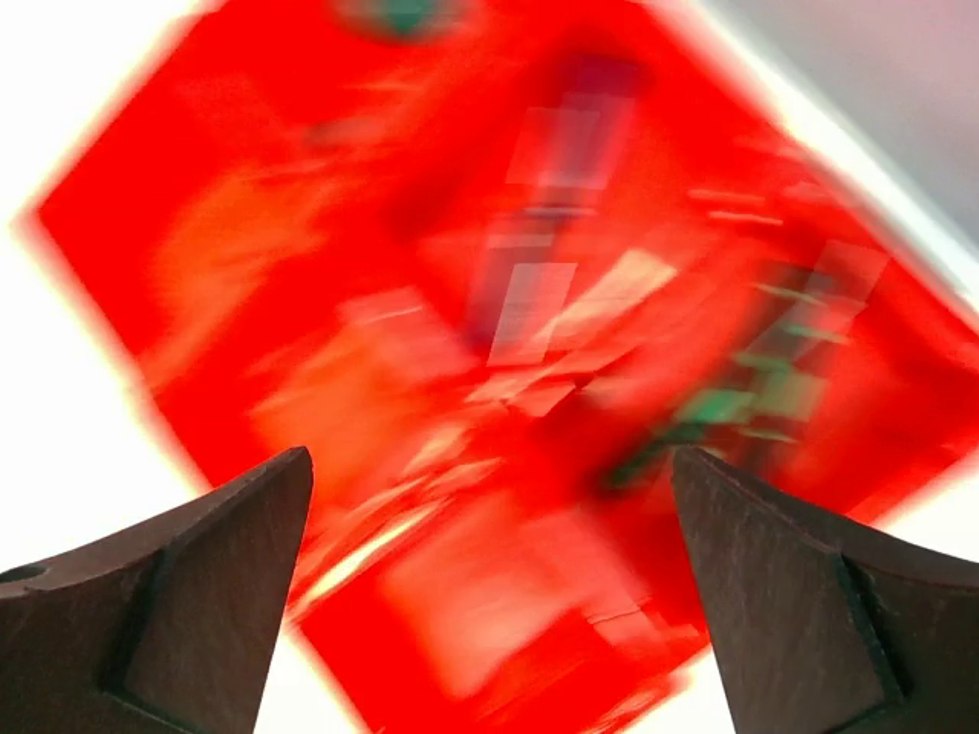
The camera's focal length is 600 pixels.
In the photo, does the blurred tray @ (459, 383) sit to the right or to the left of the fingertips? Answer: left
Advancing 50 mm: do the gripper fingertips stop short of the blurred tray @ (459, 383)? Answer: Yep.
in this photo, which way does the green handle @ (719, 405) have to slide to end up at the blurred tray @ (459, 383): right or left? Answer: left
